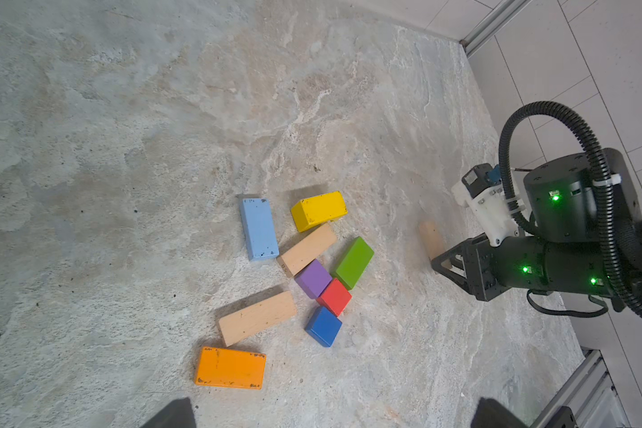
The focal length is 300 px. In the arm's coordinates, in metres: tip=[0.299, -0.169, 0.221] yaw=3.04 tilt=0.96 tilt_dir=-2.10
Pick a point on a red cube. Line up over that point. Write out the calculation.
Red cube: pixel (333, 296)
Going straight down, the gripper lands at: (209, 389)
Error right in the picture ≈ 0.120 m
Error up in the picture ≈ 0.085 m
Picture right, in the arm's axes = (cos(yaw), sin(yaw)) = (cos(3.04), sin(3.04)) = (-0.995, 0.101)
Picture up, in the arm's axes = (-sin(yaw), cos(yaw)) = (-0.101, -0.995)
Move = error right * picture right + error up * picture up = 0.120 * (-0.995, 0.101) + 0.085 * (-0.101, -0.995) = (-0.128, -0.072) m
New position = tip + move = (0.299, -0.169) + (-0.128, -0.072) = (0.171, -0.241) m
Distance to move = sqrt((-0.128)^2 + (-0.072)^2) = 0.147 m
Lined up already (within 0.02 m)? 0.147 >= 0.02, so no
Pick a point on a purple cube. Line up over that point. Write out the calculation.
Purple cube: pixel (312, 278)
Going straight down, the gripper lands at: (209, 389)
Error right in the picture ≈ 0.092 m
Error up in the picture ≈ 0.100 m
Picture right, in the arm's axes = (cos(yaw), sin(yaw)) = (cos(3.04), sin(3.04)) = (-0.995, 0.101)
Picture up, in the arm's axes = (-sin(yaw), cos(yaw)) = (-0.101, -0.995)
Move = error right * picture right + error up * picture up = 0.092 * (-0.995, 0.101) + 0.100 * (-0.101, -0.995) = (-0.102, -0.090) m
New position = tip + move = (0.299, -0.169) + (-0.102, -0.090) = (0.197, -0.259) m
Distance to move = sqrt((-0.102)^2 + (-0.090)^2) = 0.136 m
Lined up already (within 0.02 m)? 0.136 >= 0.02, so no
